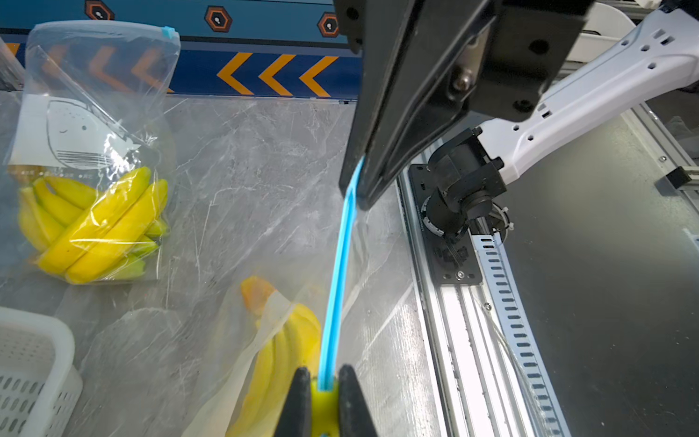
Going straight from pixel 27,359 to the yellow slider at pixel 324,411 covers 42.3 cm.
Looking through the camera, the yellow slider at pixel 324,411 is about 8.3 cm away.
From the camera's viewpoint, the farther of pixel 391,93 and pixel 116,234 is pixel 116,234.
